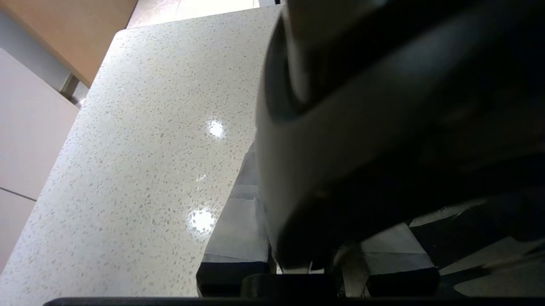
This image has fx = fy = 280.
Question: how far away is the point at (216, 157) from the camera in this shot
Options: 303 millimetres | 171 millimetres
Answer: 303 millimetres

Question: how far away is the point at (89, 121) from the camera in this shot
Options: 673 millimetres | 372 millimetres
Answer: 372 millimetres

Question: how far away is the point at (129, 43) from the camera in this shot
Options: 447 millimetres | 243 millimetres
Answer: 447 millimetres

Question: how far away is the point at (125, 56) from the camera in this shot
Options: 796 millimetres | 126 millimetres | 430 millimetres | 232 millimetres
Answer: 430 millimetres

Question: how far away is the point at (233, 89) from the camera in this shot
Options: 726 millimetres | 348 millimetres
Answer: 348 millimetres

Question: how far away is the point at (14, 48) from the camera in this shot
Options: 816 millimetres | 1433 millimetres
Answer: 1433 millimetres

